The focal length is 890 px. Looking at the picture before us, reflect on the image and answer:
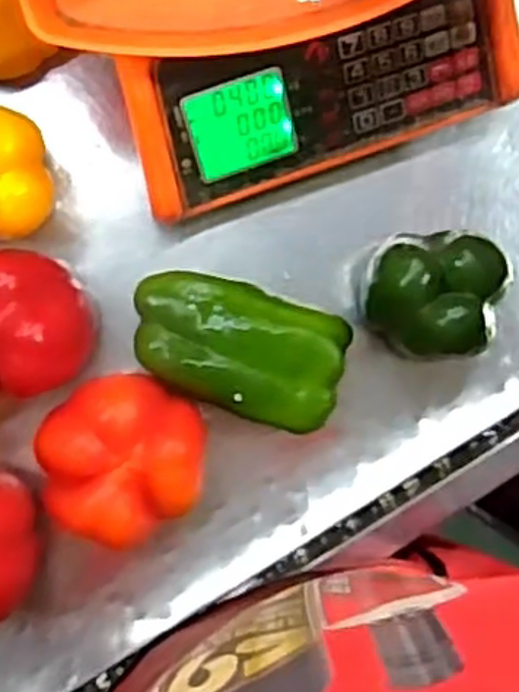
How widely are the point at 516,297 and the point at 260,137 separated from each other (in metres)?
0.193

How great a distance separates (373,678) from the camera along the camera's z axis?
269 mm

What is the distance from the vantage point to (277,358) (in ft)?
1.539

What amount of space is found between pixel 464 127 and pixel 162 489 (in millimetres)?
286

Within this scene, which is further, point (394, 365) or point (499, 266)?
point (394, 365)

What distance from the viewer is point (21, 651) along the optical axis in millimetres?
539

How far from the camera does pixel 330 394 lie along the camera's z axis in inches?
19.13

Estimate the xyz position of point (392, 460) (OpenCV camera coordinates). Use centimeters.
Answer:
(7.9, 6.5, 54.5)

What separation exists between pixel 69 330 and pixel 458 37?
0.893 feet

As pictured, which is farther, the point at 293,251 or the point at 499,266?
the point at 293,251

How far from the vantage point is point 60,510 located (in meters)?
0.482

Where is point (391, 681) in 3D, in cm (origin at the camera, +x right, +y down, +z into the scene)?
(3.7, 9.2, 26.6)

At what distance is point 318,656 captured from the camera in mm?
287

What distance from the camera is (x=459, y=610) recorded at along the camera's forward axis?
28.7cm

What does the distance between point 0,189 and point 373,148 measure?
21.6 cm

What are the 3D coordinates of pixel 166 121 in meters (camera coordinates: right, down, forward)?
(-0.050, -0.122, 0.467)

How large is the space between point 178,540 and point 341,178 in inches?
9.32

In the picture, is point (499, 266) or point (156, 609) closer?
point (499, 266)

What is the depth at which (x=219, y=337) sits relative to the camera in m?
0.469

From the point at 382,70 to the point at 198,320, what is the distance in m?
0.175

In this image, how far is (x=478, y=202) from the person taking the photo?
1.804 ft
